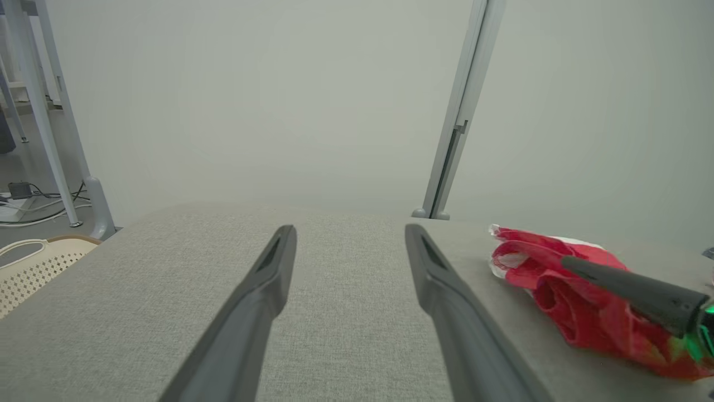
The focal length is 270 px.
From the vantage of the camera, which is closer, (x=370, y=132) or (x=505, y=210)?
(x=370, y=132)

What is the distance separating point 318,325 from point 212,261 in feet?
0.513

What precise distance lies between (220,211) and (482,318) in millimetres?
452

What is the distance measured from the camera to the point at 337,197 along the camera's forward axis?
809 millimetres

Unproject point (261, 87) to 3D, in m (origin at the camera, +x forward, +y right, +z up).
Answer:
(0.669, -0.235, 0.311)

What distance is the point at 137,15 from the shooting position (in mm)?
591

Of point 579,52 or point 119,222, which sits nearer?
point 579,52

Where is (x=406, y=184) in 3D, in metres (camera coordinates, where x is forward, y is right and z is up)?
(0.789, 0.142, 0.085)

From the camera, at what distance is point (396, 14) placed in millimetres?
600

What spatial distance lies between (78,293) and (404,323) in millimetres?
324

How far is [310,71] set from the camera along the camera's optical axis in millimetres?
653

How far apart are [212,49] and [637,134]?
3.666ft

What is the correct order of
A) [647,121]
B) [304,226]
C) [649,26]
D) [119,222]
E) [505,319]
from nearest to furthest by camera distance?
[505,319] < [304,226] < [649,26] < [647,121] < [119,222]

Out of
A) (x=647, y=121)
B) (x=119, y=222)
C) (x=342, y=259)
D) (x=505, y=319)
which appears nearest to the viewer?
(x=505, y=319)

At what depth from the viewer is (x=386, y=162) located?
29.87 inches

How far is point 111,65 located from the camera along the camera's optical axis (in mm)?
640

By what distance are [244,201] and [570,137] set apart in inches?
36.59

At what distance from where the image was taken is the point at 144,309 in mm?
247

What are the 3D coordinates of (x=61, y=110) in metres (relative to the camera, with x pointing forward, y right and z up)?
(0.730, -0.842, 0.296)

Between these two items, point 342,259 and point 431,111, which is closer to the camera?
point 342,259

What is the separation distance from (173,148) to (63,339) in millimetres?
651

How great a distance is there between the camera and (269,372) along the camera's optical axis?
20.4 centimetres

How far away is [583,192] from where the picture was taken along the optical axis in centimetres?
79.5
